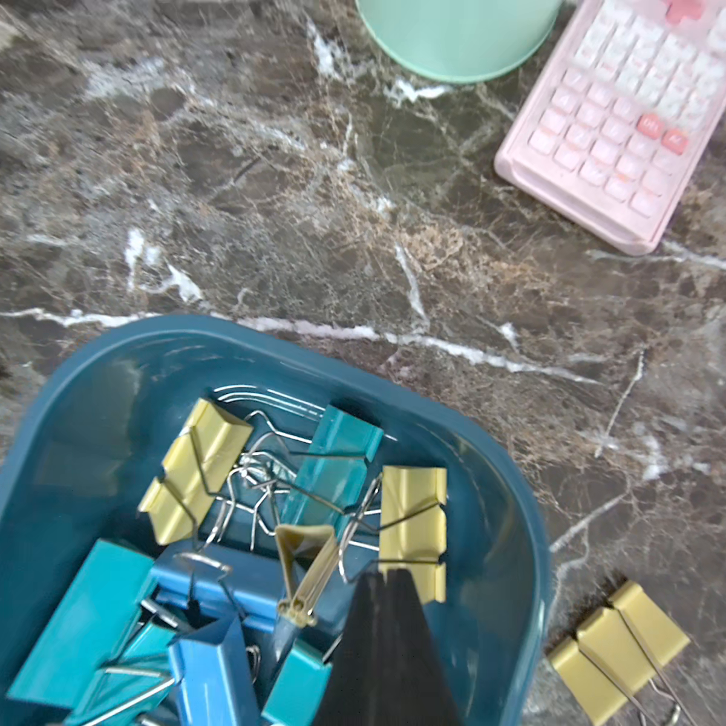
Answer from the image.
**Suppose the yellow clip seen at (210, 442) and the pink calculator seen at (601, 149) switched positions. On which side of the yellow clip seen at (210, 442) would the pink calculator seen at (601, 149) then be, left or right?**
left

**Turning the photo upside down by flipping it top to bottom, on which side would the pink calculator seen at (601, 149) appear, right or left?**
right

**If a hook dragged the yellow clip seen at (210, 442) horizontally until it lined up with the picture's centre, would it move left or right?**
right

